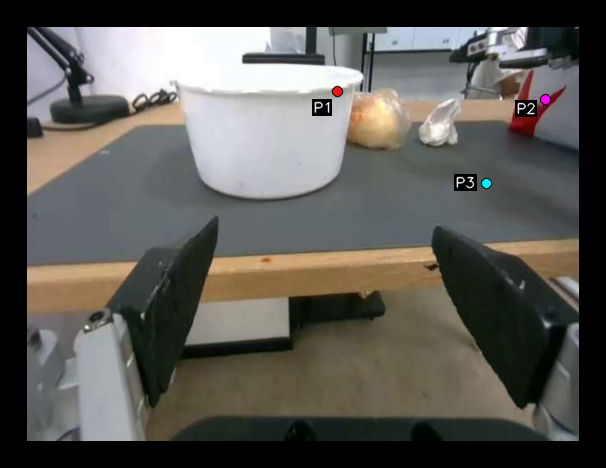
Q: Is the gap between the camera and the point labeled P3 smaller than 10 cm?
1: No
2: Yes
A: 1
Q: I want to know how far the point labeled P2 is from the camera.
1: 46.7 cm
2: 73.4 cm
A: 1
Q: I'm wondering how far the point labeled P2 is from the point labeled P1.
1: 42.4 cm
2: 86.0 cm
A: 1
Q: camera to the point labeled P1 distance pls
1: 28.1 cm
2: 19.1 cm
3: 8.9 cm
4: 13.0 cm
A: 1
